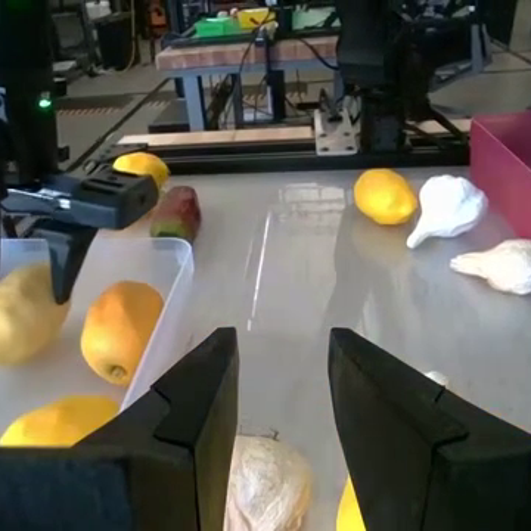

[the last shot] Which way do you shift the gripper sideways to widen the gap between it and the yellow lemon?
left
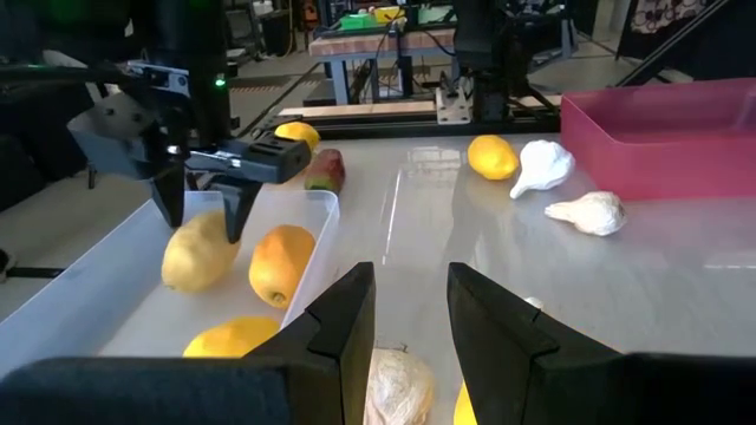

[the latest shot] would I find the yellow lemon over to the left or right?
right
